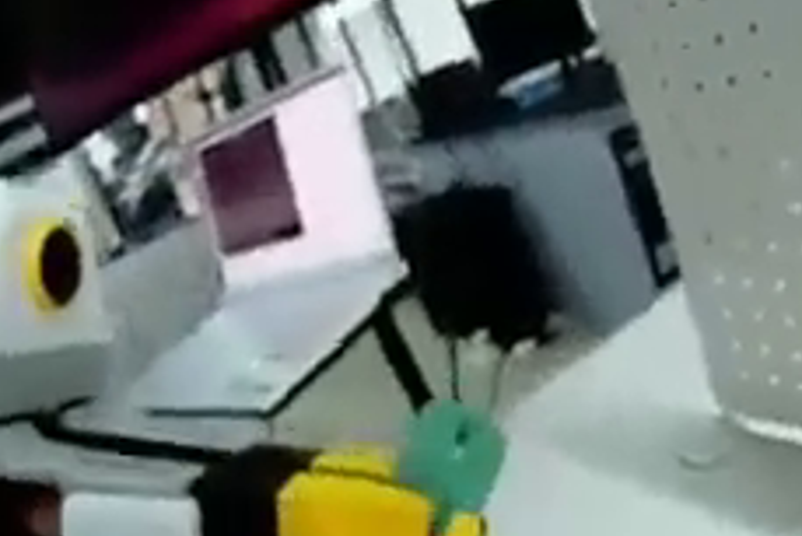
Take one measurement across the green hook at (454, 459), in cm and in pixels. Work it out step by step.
True span ≈ 2.9 cm
Endpoints: (419, 411), (485, 501)
Span in the image = √((485 − 419)² + (501 − 411)²) = 112 px
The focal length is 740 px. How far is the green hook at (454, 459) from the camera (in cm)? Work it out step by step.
Distance = focal length × true span ÷ span in the image = 740 × 2.9 ÷ 112 = 19.2 cm
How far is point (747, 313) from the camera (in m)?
0.474
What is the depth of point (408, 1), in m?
5.747
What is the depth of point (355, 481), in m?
0.168
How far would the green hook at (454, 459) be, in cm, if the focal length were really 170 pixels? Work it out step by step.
Distance = focal length × true span ÷ span in the image = 170 × 2.9 ÷ 112 = 4.4 cm
